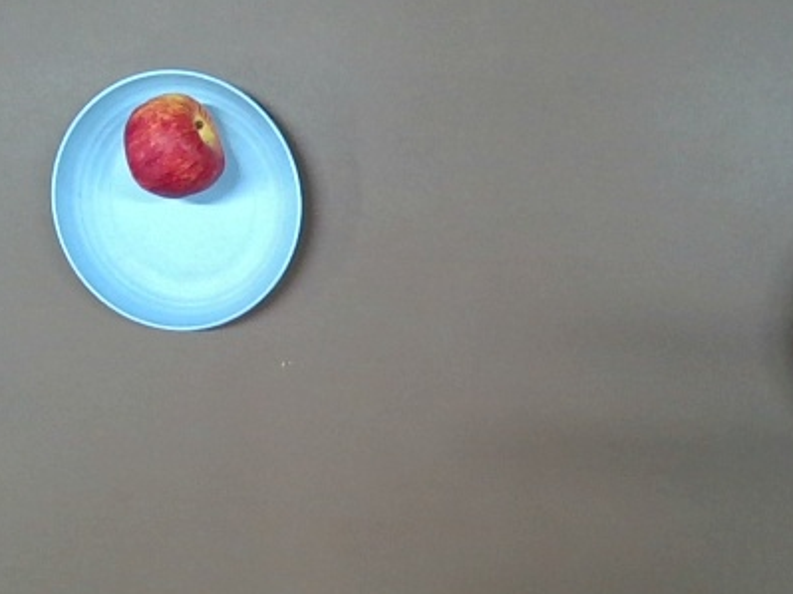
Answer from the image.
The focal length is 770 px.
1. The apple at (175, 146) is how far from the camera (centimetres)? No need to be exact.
51 centimetres.
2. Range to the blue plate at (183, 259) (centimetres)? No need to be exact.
62 centimetres.
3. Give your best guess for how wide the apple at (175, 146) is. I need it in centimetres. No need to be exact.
7 centimetres.
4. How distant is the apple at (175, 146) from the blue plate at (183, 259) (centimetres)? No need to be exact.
13 centimetres.
